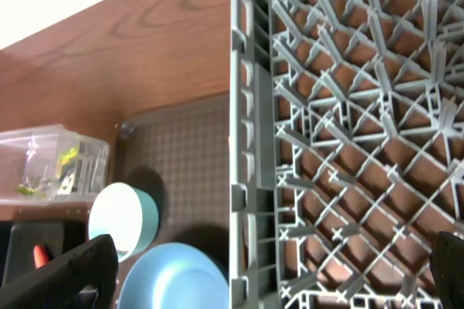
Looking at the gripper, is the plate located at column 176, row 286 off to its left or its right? Left, no doubt.
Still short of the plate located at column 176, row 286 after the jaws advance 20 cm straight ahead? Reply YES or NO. YES
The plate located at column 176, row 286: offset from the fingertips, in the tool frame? Move 14.8 cm to the left, 29.9 cm down and 24.6 cm forward.
